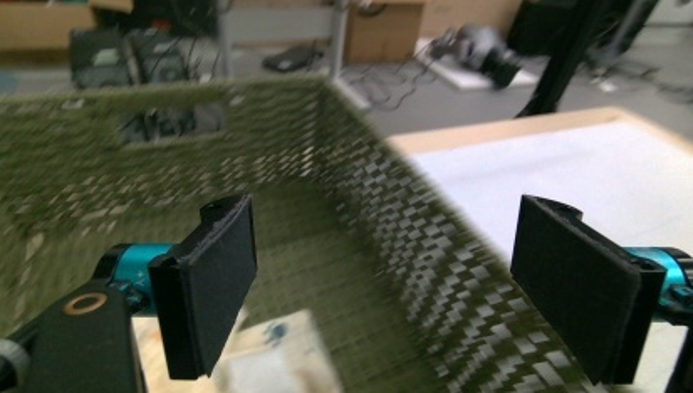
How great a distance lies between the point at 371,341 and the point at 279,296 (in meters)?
0.08

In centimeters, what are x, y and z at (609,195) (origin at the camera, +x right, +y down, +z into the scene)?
(33.3, -0.1, 45.4)

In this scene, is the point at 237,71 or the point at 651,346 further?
the point at 237,71

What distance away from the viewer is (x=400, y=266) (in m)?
0.27

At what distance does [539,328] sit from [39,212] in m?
0.36

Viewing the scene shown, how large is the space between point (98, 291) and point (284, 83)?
278mm

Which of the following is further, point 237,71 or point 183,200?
point 237,71

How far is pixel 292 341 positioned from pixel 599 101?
2881mm

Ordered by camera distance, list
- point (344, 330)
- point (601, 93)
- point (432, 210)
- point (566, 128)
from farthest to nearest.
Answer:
point (601, 93), point (566, 128), point (344, 330), point (432, 210)

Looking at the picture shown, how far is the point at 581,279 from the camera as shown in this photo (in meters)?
0.07

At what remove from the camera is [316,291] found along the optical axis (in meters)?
0.29

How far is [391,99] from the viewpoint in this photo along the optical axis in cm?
206.2

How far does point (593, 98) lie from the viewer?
96.21 inches

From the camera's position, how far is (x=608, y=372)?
0.07m

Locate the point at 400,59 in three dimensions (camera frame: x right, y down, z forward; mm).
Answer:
(372, -948, 2522)

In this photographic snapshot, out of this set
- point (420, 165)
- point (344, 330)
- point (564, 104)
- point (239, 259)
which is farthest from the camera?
point (564, 104)

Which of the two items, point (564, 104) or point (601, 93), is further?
point (601, 93)

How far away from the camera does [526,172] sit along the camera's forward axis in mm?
471

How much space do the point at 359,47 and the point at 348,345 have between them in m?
2.32

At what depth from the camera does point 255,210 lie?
34.9cm

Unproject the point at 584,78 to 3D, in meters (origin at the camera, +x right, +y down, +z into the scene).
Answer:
(1.804, -0.896, 2.725)

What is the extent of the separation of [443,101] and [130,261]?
7.198 feet

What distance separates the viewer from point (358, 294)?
0.29 metres
